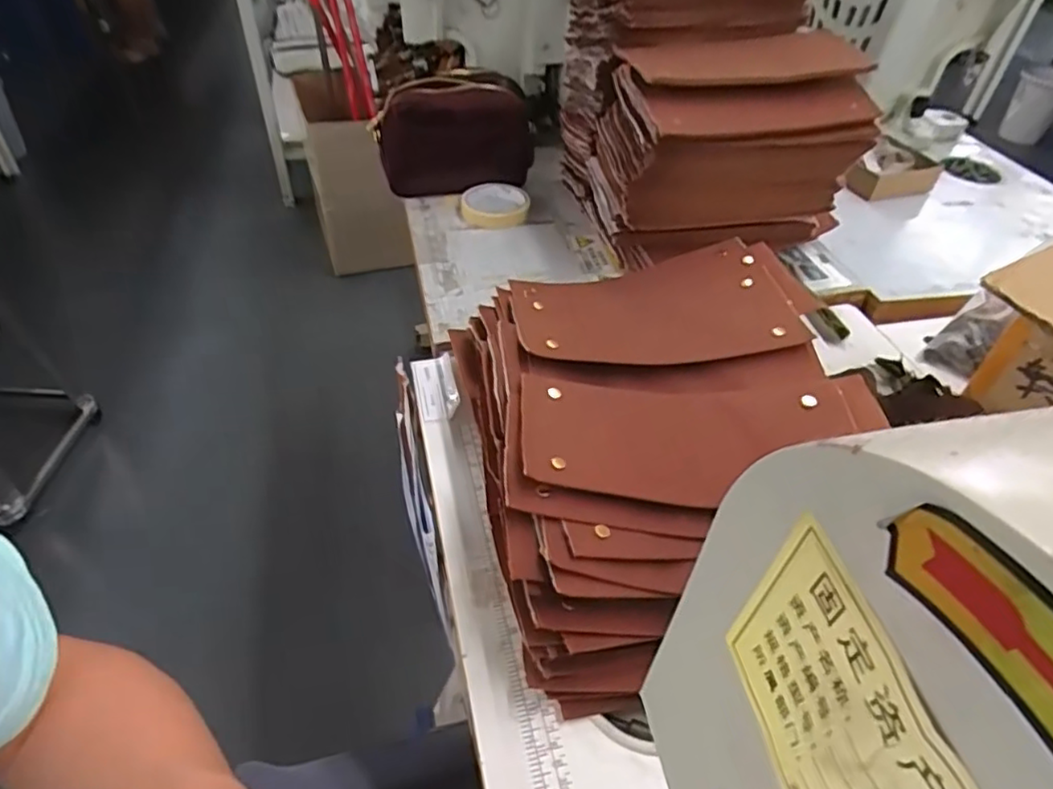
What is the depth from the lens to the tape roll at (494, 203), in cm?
86.1
